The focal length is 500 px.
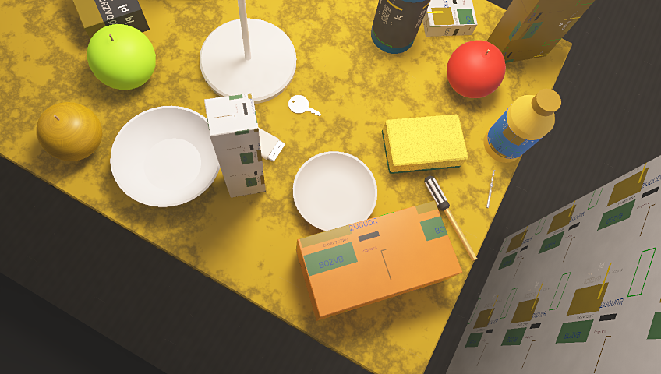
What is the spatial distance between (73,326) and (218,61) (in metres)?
0.89

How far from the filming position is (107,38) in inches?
24.51

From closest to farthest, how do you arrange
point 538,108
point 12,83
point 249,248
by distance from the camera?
point 538,108 < point 249,248 < point 12,83

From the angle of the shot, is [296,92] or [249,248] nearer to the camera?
[249,248]

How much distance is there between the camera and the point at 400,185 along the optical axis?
677 millimetres

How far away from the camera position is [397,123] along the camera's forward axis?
2.194 ft

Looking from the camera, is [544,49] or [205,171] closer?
[205,171]

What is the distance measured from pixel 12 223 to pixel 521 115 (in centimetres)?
141.6

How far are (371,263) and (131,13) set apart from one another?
1.518 feet

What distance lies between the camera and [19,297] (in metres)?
1.19

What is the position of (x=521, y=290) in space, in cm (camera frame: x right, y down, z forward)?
(45.6, 24.6, 119.2)

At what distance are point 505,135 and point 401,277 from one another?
237 mm

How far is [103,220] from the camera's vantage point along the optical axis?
1453 mm

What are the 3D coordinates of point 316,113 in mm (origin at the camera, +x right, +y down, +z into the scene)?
(-20, -103, 698)

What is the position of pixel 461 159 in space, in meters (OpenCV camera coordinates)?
(0.173, -0.037, 0.662)

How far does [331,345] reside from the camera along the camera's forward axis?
0.60 m

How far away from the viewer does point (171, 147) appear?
2.170 ft

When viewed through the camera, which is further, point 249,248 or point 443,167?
point 443,167

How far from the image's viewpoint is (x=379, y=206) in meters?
0.67

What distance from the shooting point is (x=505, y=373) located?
1.04 m

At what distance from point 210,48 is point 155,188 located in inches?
8.42

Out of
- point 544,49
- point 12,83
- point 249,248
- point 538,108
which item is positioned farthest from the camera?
point 544,49

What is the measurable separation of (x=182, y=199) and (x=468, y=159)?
1.278 feet
